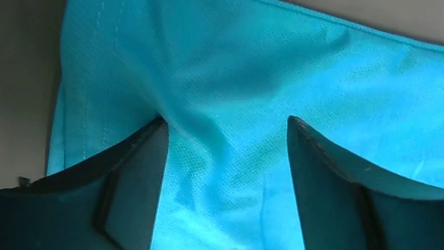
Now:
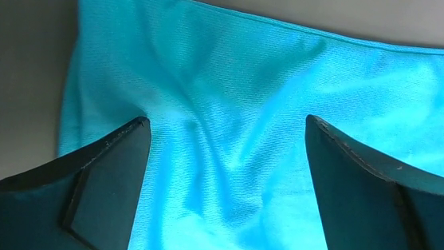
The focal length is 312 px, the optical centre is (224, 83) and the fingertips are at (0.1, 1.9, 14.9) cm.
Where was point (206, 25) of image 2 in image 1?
[220, 9]
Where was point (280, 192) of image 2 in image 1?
[282, 188]
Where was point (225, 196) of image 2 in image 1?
[221, 192]
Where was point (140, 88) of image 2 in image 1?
[147, 73]
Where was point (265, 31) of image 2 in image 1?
[286, 18]
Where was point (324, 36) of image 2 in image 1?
[350, 27]
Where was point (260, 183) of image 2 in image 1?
[263, 179]
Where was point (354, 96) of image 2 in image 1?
[375, 95]
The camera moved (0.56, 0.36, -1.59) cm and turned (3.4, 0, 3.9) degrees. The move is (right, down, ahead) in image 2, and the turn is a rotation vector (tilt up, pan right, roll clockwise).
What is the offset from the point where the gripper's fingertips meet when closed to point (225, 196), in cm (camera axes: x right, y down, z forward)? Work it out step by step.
Same point in image 1: (221, 192)
Lens distortion: small
Corrected for the turn = (221, 192) rotated by (-3.4, 0, -3.9) degrees = (229, 213)
Disparity in y = 213 - 196 = 17 px
Pixels from centre = 213 - 83 = 130 px
Depth = (focal length * move down - pixels from centre * move ahead) / disparity = (312 * 0.36 - 130 * (-1.59)) / 17 = (112.32 - (-206.7)) / 17 = 319.02 / 17 = 18.8 cm
Right of the camera = (x - centre x) * depth / focal length = (225 - 224) * 18.8 / 312 = 0.1 cm
Down from the camera = (y - centre y) * depth / focal length = (196 - 83) * 18.8 / 312 = 6.8 cm
From the fingertips = (right, down, depth) - fingertips = (0.1, 6.8, 18.8) - (0.1, 1.9, 14.9) = (0.0, 4.9, 3.9) cm
Between the fingers? no
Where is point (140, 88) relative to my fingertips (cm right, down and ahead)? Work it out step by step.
Same point in image 1: (147, 73)
Lens distortion: small
Corrected for the turn = (147, 73) rotated by (-3.4, 0, -3.9) degrees = (147, 97)
Disparity in y = 97 - 88 = 9 px, too small to triangulate
Estimated depth ≈ 14.7 cm
Right of the camera = (x - centre x) * depth / focal length = (140 - 224) * 14.7 / 312 = -4.0 cm
Down from the camera = (y - centre y) * depth / focal length = (88 - 83) * 14.7 / 312 = 0.2 cm
From the fingertips = (right, down, depth) - fingertips = (-4.0, 0.2, 14.7) - (0.1, 1.9, 14.9) = (-4.1, -1.7, -0.2) cm
Between the fingers? maybe
